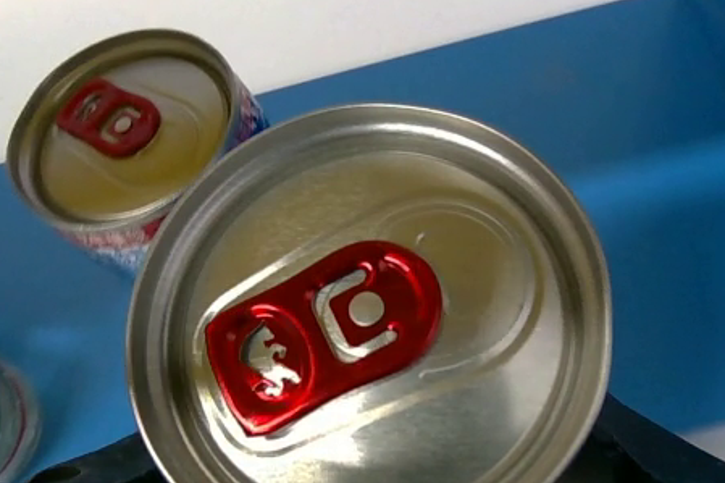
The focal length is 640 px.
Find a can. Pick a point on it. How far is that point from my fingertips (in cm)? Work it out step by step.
Where the fingertips would meet: at (421, 365), depth: about 14.9 cm
Can: at (368, 333), depth: about 8.4 cm
Ahead = object depth - fingertip depth = 8.4 - 14.9 = -6.5 cm
Right of the fingertips: about -0.5 cm
Down from the fingertips: about -1.2 cm
Distance = sqrt(ahead^2 + right^2 + down^2) = sqrt((-6.5)^2 + (-0.5)^2 + (-1.2)^2) = 6.6 cm
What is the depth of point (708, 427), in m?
0.23
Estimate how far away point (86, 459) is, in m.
0.08
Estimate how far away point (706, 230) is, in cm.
24.9
